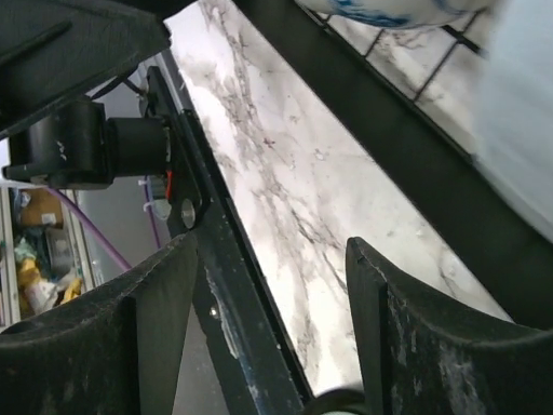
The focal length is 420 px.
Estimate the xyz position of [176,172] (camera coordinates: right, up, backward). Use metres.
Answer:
(-0.106, 0.037, -0.450)

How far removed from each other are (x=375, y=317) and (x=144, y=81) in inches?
19.18

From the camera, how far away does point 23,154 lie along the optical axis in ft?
1.213

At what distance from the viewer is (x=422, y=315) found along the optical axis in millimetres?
78

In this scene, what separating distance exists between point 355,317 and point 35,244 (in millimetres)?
2524

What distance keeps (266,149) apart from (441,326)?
260 mm

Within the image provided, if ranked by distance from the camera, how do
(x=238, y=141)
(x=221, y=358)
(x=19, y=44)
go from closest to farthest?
1. (x=19, y=44)
2. (x=238, y=141)
3. (x=221, y=358)

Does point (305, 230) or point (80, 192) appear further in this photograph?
point (80, 192)

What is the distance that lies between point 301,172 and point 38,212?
8.333 ft

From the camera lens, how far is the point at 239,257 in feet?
1.231

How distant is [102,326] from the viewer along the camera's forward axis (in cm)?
7.6

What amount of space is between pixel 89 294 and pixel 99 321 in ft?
0.062

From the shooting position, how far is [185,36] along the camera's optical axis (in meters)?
0.420

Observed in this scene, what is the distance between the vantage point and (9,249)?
85.49 inches

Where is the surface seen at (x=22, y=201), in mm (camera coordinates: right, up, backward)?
(-1460, 35, -2440)

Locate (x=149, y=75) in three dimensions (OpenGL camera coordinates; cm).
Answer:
(-14.9, 15.5, -49.2)

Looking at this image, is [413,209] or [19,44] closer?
[19,44]

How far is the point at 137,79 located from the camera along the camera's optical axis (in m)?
0.540

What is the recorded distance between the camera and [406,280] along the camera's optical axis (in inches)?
3.94

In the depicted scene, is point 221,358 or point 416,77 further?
point 221,358

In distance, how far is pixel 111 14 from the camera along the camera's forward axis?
15.2 centimetres

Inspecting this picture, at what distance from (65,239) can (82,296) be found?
2.495 meters

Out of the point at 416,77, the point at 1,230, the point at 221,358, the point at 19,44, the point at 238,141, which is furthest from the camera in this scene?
the point at 1,230
